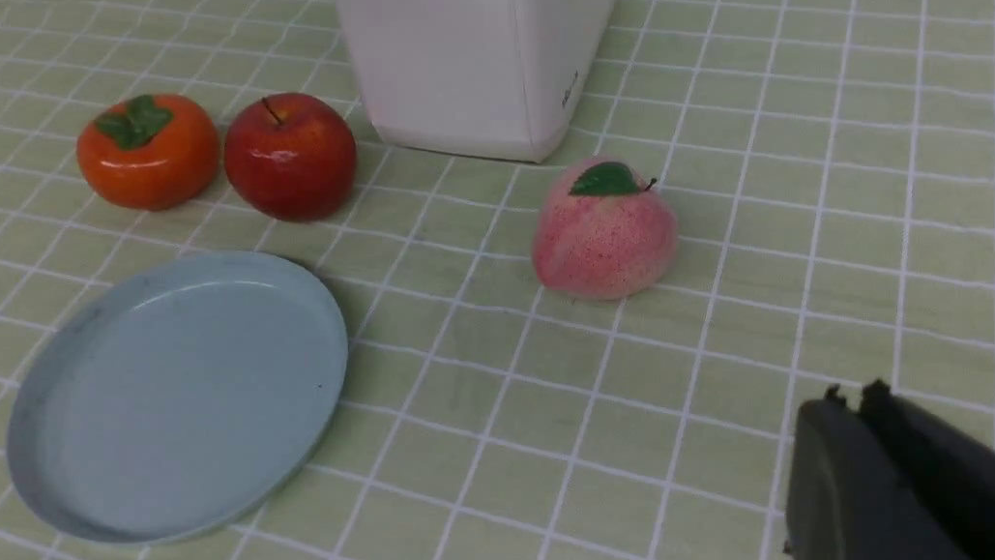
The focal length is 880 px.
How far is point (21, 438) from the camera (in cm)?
48.1
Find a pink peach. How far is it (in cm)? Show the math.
Location: (608, 227)
Endpoints: (539, 215), (676, 247)
Size in the image = √((676 - 539)² + (247 - 215)²) = 141 px
Actual size ≈ 7.4 cm
Distance = focal length · actual size / size in the image = 880 · 7.4 / 141 = 46.2 cm
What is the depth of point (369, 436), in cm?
46.5
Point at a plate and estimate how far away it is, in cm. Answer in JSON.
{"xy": [178, 394], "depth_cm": 49.9}
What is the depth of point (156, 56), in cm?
73.3
